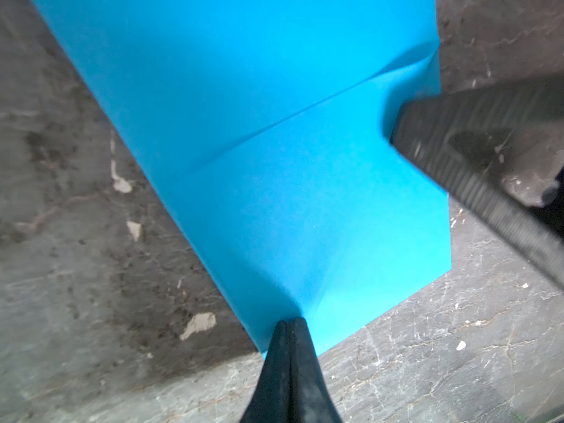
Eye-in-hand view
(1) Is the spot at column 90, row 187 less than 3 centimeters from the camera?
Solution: No.
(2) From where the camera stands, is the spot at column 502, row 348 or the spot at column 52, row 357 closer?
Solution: The spot at column 52, row 357.
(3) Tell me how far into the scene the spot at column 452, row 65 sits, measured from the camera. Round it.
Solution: Roughly 8 centimeters.
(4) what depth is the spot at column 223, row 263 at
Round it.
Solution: Roughly 8 centimeters.
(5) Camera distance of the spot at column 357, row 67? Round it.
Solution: Roughly 7 centimeters.
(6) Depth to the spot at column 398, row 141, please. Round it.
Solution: Roughly 7 centimeters.
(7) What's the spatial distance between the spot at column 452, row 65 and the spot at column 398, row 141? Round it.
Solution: Roughly 4 centimeters.
